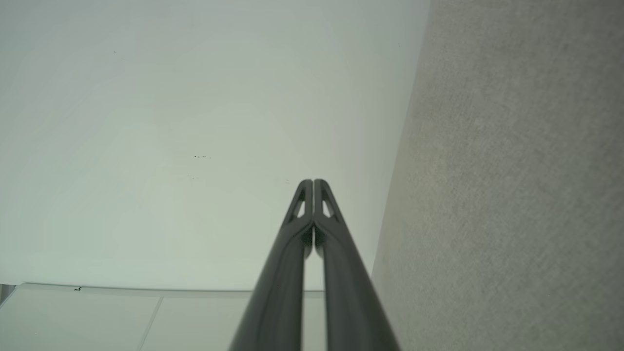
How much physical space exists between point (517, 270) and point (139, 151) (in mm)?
767

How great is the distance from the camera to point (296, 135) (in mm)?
635

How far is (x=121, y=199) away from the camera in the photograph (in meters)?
0.691

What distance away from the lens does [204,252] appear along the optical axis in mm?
801

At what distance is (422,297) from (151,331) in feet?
2.806

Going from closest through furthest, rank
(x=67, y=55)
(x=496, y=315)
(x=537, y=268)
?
(x=537, y=268)
(x=496, y=315)
(x=67, y=55)

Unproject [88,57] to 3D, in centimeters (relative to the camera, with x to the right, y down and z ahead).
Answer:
(-51.4, -26.8, 52.3)

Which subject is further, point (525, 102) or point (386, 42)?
point (386, 42)

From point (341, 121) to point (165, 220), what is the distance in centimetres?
61.0

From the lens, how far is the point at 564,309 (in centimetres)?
11.9

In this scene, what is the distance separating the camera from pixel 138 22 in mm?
496

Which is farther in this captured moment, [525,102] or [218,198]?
[218,198]

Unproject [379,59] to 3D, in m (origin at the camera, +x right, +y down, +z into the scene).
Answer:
(0.155, -0.259, 0.536)

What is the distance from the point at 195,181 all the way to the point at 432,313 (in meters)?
0.630

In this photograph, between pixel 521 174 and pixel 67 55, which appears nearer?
pixel 521 174

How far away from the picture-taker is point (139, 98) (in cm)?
57.7

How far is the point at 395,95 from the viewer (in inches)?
22.73

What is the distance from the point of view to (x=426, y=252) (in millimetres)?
266

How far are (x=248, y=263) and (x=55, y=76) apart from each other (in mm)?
723

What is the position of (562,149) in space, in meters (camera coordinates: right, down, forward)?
(0.134, -0.012, 0.120)

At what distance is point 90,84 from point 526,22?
0.794 m

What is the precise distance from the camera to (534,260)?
0.448 feet

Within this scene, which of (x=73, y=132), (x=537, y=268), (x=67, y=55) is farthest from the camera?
(x=73, y=132)
